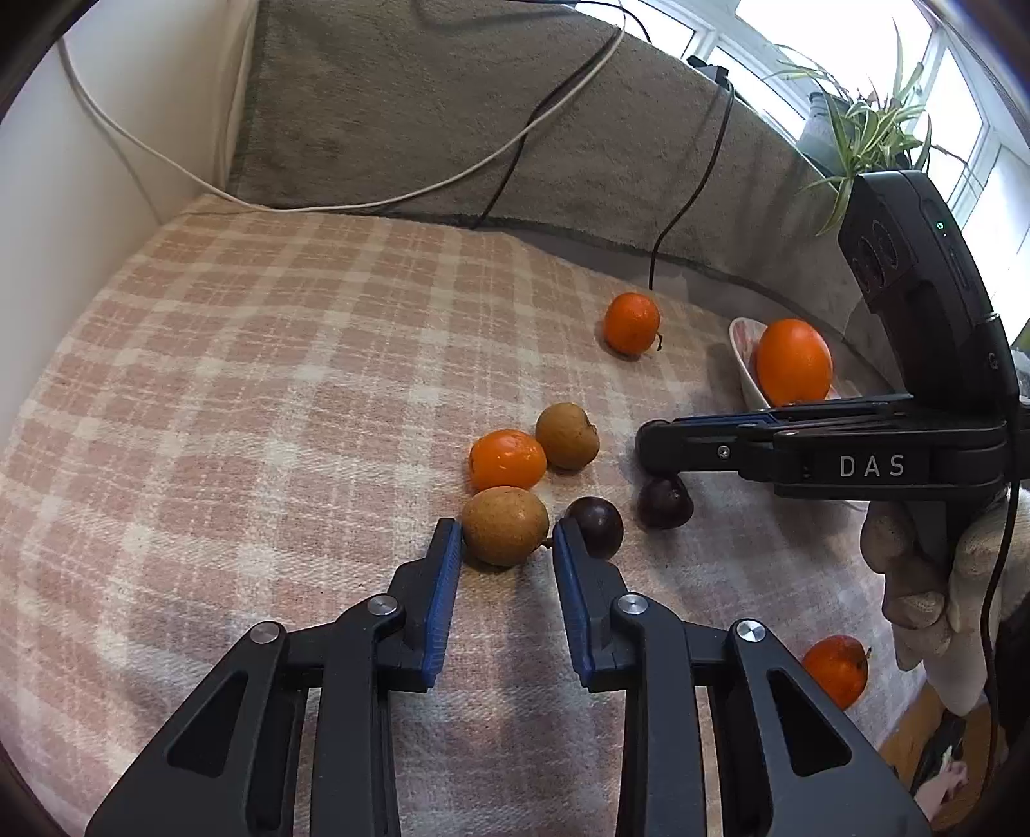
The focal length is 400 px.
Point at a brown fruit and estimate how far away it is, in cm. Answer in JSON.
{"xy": [506, 521], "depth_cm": 11.4}
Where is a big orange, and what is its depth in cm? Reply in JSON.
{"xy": [506, 457], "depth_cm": 13.5}
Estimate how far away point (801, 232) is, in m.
0.28
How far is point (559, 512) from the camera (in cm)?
15.0
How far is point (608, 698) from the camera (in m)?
0.10
